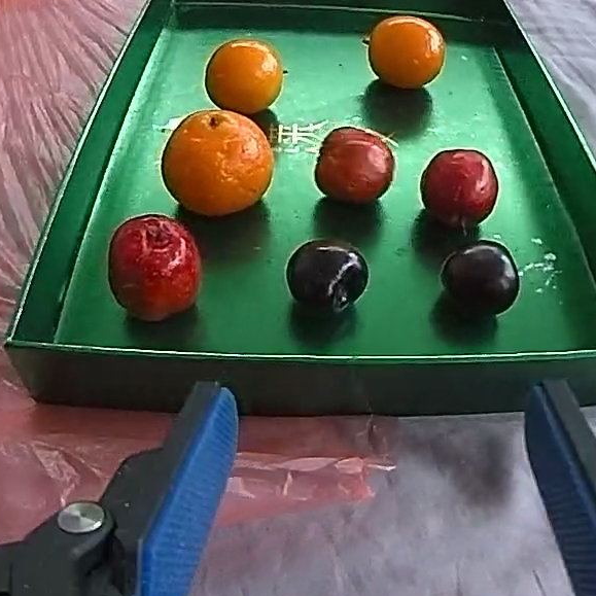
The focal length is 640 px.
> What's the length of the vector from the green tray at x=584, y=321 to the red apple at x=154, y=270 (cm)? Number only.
16.2
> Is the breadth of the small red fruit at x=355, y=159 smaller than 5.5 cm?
yes
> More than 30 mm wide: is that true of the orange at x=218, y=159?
yes
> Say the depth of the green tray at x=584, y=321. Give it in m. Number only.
0.241
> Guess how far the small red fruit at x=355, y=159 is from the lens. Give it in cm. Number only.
25.2
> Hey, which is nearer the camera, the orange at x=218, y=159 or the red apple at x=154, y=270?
red apple
